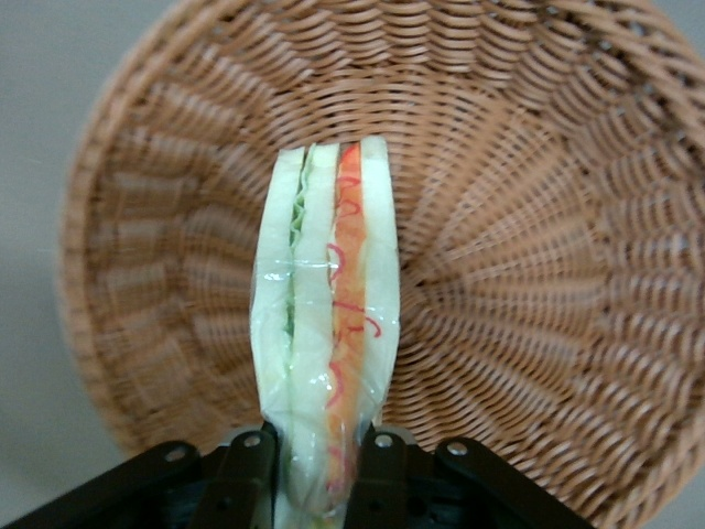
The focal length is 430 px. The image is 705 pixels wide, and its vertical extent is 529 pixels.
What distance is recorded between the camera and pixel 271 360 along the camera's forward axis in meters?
0.131

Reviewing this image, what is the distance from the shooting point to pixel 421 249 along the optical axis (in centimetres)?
21.0

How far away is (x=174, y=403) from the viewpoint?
22.4 cm

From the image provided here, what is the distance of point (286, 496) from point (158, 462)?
0.035 m

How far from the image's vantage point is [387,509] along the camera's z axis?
0.279 feet

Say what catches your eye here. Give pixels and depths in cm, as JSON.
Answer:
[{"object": "sandwich", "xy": [322, 341], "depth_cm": 13.2}]

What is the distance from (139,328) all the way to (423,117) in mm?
174

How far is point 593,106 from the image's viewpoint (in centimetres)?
17.2

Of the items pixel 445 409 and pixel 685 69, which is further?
pixel 445 409

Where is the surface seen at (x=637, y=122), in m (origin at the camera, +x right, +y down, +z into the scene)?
(0.108, -0.057, 0.163)

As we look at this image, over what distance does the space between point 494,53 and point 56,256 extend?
20.7 centimetres

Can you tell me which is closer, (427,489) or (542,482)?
(427,489)

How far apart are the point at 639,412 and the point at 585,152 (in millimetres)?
120

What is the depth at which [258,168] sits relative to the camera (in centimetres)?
21.3

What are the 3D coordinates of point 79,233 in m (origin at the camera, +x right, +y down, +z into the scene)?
(-0.120, -0.016, 0.184)

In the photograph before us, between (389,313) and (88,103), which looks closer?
(389,313)

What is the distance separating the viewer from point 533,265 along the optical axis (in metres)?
0.206

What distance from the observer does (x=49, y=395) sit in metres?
0.272
